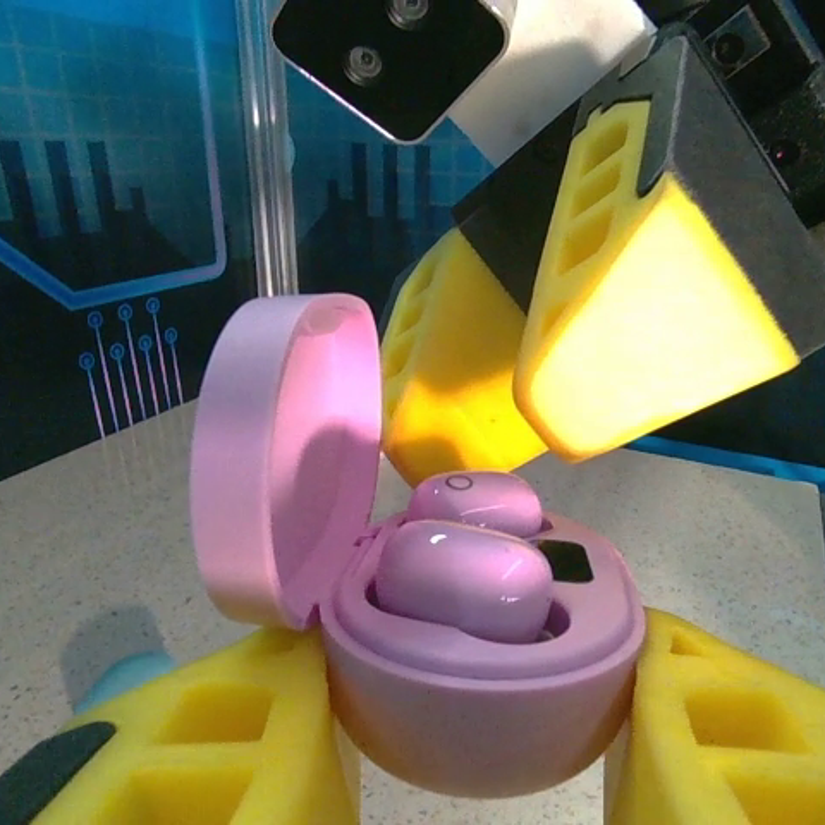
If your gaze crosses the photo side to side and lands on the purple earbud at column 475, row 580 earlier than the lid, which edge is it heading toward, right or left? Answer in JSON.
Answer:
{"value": "left"}
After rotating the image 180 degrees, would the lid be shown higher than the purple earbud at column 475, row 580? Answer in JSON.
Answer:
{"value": "no"}
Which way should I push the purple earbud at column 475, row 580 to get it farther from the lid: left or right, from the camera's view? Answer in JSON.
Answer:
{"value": "right"}
